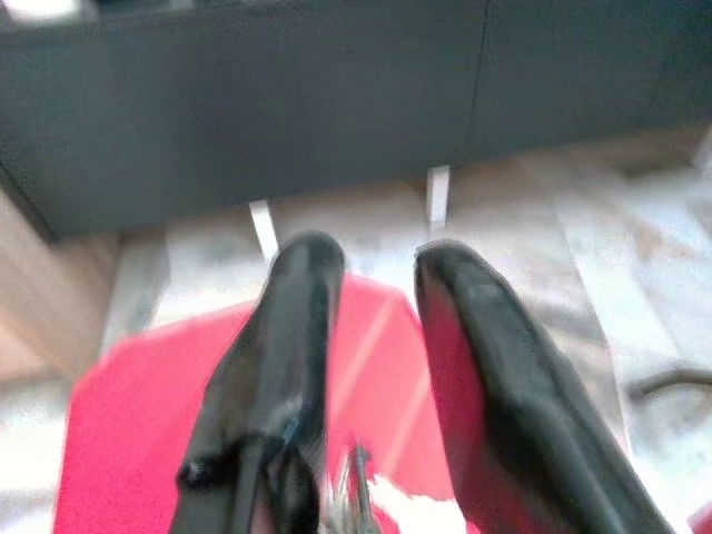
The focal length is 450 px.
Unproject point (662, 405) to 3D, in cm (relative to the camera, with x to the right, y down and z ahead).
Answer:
(52.8, 25.0, 75.7)

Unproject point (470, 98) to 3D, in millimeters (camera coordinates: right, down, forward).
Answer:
(208, -284, 796)

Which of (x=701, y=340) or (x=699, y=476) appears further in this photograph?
(x=701, y=340)

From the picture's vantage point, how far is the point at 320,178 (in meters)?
0.848

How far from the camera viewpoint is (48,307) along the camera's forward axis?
30.55 inches

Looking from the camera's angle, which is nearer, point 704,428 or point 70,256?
point 704,428

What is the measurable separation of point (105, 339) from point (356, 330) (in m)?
0.773

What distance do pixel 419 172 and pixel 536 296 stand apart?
35.6cm

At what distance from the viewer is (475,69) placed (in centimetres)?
75.8

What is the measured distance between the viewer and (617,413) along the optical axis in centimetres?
75.1

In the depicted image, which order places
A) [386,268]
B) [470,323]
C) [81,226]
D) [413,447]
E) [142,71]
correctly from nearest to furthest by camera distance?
[470,323]
[413,447]
[142,71]
[81,226]
[386,268]

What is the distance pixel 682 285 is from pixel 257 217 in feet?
2.977

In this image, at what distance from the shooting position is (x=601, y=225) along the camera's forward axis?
3.493 ft

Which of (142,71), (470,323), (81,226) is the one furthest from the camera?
(81,226)

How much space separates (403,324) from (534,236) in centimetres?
80.2

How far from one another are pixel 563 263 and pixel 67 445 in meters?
0.958

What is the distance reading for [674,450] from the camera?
704mm

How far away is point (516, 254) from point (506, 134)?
28.5 cm

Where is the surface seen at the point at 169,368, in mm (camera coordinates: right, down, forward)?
(-137, 83, 336)

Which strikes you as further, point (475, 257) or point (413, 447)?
point (413, 447)

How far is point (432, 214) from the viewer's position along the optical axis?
108.1 cm

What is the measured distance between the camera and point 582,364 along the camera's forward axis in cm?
81.9

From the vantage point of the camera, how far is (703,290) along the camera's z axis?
0.915 meters
